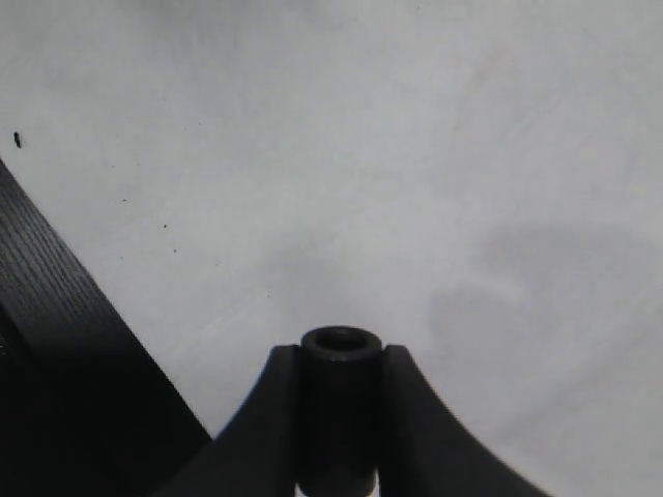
From the camera, how far is the point at 190,373?
27.2 cm
How far is the point at 298,195 located from the point at 255,262?
4.3 cm
distance from camera to the point at 255,262?
27.6 cm
Give the 3D distance separating the point at 457,455 and the point at 339,466.
3.9 cm
Estimate how far from the lens the point at 200,413 is.
27.3 cm
